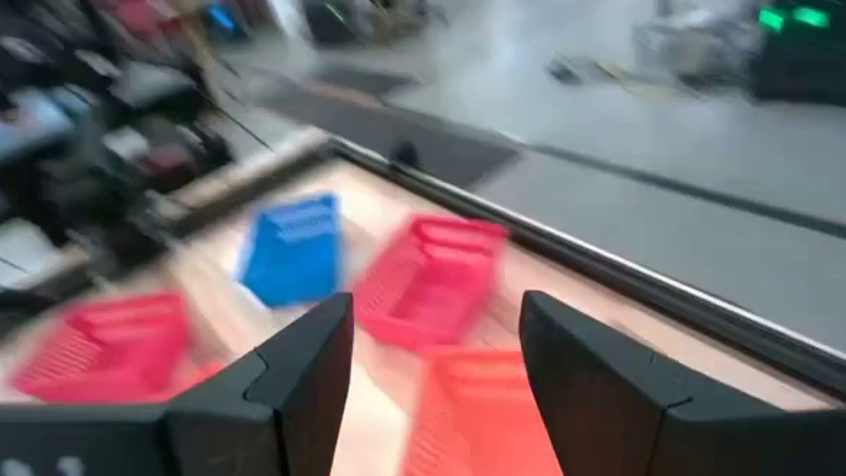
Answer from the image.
What forward advance puts the fingertips level with the red basket near (423,289), in cm? Number only.
Answer:
38.6
